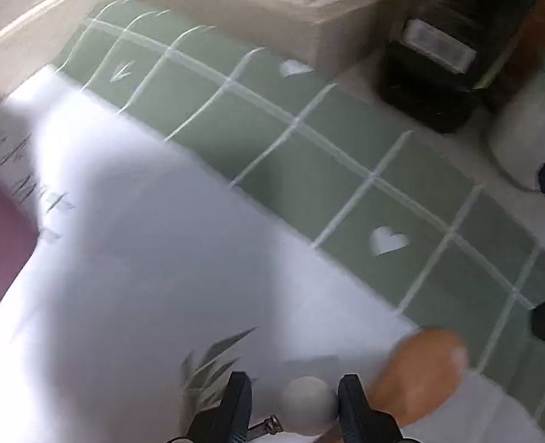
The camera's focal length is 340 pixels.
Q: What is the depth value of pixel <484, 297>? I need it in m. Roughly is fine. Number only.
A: 0.14
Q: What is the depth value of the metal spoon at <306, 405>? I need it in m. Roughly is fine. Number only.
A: 0.11
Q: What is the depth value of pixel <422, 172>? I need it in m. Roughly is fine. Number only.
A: 0.16
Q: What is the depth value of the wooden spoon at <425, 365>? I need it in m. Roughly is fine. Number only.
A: 0.12
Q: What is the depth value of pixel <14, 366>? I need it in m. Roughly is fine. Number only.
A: 0.11
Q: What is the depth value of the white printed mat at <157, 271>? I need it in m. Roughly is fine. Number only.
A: 0.14
